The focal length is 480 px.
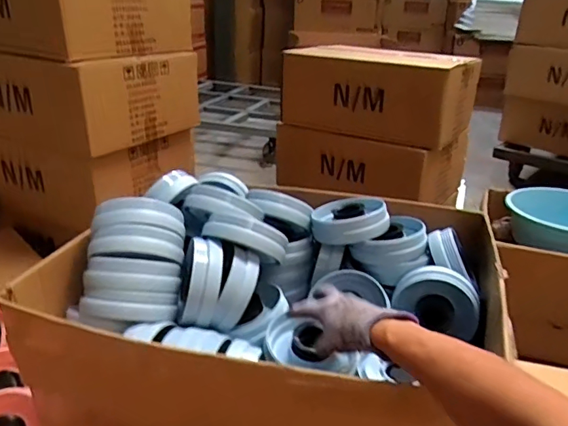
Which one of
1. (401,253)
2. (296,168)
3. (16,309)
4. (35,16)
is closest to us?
(16,309)

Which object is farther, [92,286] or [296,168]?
[296,168]

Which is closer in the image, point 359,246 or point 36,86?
point 359,246

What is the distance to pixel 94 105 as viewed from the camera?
4.458 ft

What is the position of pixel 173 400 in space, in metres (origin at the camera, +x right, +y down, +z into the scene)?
(-0.132, 0.225, 0.585)

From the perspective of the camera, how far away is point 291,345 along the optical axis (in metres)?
0.665

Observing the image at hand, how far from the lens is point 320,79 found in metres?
1.691

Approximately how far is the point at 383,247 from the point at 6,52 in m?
1.262

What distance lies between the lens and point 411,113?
5.097 ft

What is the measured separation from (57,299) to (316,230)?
1.344 ft

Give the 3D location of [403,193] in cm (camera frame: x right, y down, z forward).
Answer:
(40.6, -6.5, 159.4)

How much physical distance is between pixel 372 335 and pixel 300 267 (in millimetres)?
374

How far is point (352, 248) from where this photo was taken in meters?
0.816

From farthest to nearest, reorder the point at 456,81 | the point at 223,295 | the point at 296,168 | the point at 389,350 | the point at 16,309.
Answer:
the point at 296,168 > the point at 456,81 > the point at 223,295 > the point at 16,309 > the point at 389,350

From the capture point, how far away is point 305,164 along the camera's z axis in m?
1.831

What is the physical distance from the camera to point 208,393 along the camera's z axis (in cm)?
56.2

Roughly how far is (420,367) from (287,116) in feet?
4.876

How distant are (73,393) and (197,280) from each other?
0.209m

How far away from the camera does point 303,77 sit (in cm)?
171.7

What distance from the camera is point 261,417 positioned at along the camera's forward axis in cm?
55.7

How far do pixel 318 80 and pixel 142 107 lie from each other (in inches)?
23.76

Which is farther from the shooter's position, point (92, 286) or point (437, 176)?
point (437, 176)

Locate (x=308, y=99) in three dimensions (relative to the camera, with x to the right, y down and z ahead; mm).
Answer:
(90, -411, 1740)
